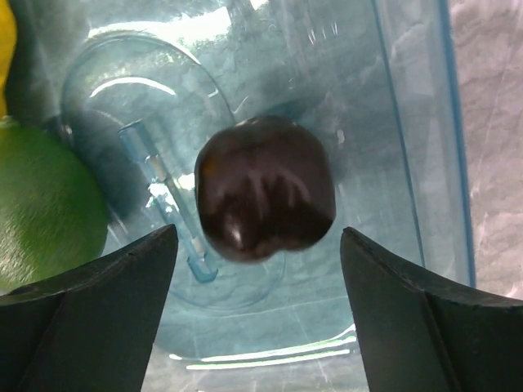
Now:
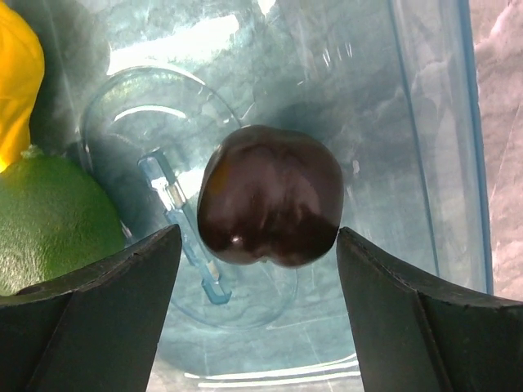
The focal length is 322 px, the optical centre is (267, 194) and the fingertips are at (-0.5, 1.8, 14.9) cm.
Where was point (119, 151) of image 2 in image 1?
[100, 125]
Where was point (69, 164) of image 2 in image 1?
[47, 139]
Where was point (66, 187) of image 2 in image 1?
[42, 157]
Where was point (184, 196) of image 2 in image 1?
[166, 169]
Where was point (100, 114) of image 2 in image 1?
[79, 87]
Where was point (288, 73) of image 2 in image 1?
[269, 38]
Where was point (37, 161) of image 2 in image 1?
[12, 131]
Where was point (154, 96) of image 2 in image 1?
[133, 67]
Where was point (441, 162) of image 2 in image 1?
[423, 132]
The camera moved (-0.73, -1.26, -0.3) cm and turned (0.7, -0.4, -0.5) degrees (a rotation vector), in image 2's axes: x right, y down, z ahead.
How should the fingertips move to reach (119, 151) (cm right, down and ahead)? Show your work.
Same point in image 1: (100, 125)
Lens distortion: small
With the camera's turn undone = (100, 125) rotated by (-0.7, 0.4, 0.5) degrees = (104, 128)
Disparity in y = 128 - 151 = -23 px
Pixels from centre = 128 - 194 = -66 px
Depth = (focal length * move down - pixels from centre * move ahead) / disparity = (322 * (-1.26) - (-66) * (-0.3)) / (-23) = (-405.72 - 19.8) / (-23) = -425.52 / (-23) = 18.5 cm
Right of the camera = (x - centre x) * depth / focal length = (119 - 267) * 18.5 / 322 = -8.5 cm
Down from the camera = (y - centre y) * depth / focal length = (151 - 194) * 18.5 / 322 = -2.5 cm
Offset = (right, down, depth) - fingertips = (-8.5, -2.5, 18.5) - (-0.5, 1.8, 14.9) = (-8.0, -4.3, 3.6) cm
Is that point where the fingertips would close? no
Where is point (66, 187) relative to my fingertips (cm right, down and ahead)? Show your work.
Same point in image 1: (42, 157)
Lens distortion: small
With the camera's turn undone = (42, 157) rotated by (-0.7, 0.4, 0.5) degrees = (46, 159)
Disparity in y = 159 - 187 = -28 px
Pixels from centre = 159 - 194 = -35 px
Depth = (focal length * move down - pixels from centre * move ahead) / disparity = (322 * (-1.26) - (-35) * (-0.3)) / (-28) = (-405.72 - 10.5) / (-28) = -416.22 / (-28) = 14.9 cm
Right of the camera = (x - centre x) * depth / focal length = (66 - 267) * 14.9 / 322 = -9.3 cm
Down from the camera = (y - centre y) * depth / focal length = (187 - 194) * 14.9 / 322 = -0.3 cm
Offset = (right, down, depth) - fingertips = (-9.3, -0.3, 14.9) - (-0.5, 1.8, 14.9) = (-8.8, -2.1, 0.0) cm
Is that point where the fingertips would close? no
